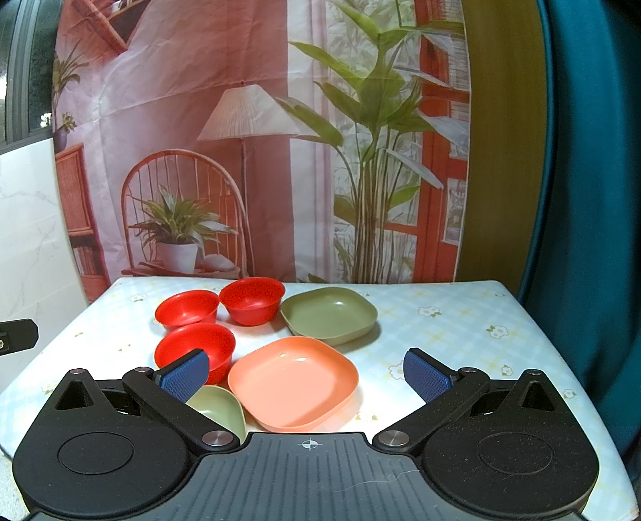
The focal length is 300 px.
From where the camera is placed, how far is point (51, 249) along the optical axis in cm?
86.5

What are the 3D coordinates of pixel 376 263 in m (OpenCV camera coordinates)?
(0.161, -0.040, 0.688)

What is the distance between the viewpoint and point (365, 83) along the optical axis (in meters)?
0.52

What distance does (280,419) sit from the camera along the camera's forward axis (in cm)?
32.7

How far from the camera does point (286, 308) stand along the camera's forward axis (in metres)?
0.52

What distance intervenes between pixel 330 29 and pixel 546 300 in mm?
715

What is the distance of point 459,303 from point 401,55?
0.53 m

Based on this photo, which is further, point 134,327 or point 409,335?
point 134,327

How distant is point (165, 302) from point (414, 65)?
2.239ft

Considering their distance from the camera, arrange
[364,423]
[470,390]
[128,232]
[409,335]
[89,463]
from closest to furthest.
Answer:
[89,463], [470,390], [364,423], [409,335], [128,232]

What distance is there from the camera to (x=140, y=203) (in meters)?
0.73

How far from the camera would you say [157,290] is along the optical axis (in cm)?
64.1

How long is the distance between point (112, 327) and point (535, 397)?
2.086ft

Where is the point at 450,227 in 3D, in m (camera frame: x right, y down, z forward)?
(0.324, -0.118, 0.617)

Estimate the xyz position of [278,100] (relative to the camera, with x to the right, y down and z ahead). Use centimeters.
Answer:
(-6.2, -38.6, 55.9)

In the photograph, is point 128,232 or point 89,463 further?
point 128,232

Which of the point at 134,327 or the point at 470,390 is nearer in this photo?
the point at 470,390

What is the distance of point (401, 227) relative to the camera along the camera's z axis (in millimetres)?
641

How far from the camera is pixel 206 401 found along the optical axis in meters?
0.34

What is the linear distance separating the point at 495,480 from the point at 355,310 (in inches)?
19.27

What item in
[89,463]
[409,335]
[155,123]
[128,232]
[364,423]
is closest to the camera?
[89,463]

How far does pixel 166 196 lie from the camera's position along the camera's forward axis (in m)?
0.71

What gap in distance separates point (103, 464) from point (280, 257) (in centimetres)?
70.3
